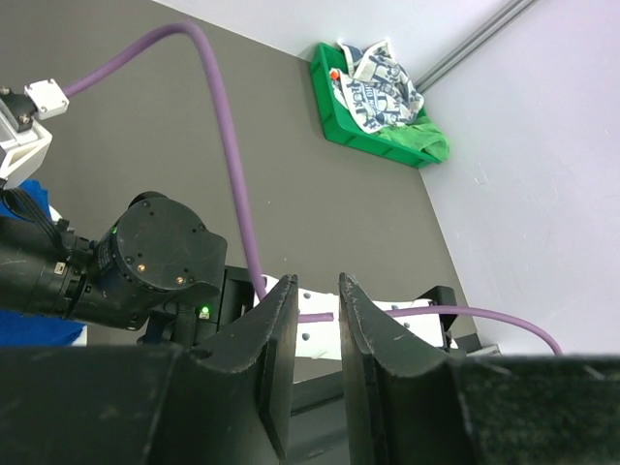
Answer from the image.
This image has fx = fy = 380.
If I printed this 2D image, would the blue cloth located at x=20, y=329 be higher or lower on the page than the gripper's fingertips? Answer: The blue cloth located at x=20, y=329 is lower in the 2D image.
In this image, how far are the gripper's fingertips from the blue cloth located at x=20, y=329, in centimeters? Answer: About 34.3 centimeters straight-line.
